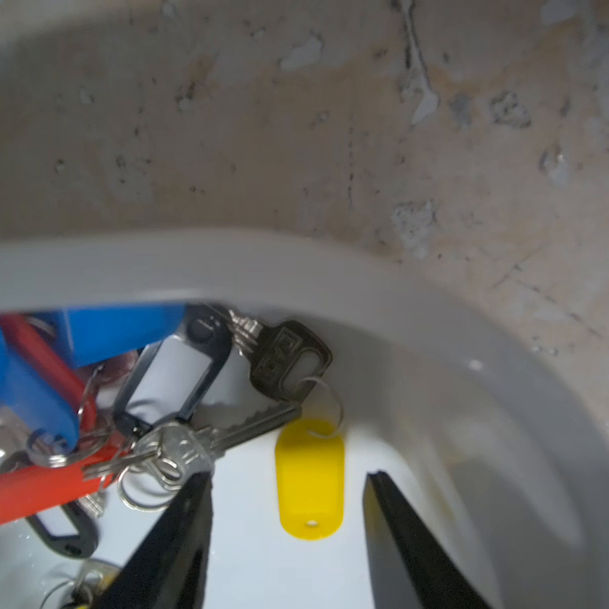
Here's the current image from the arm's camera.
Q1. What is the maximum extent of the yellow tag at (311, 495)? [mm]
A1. Approximately 40 mm

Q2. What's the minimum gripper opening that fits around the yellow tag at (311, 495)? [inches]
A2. Approximately 0.9 in

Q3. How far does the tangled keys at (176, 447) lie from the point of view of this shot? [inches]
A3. Approximately 4.4 in

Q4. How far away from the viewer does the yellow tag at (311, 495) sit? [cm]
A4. Approximately 11.0 cm

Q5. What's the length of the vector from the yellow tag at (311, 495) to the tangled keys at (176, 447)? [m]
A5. Approximately 0.046 m

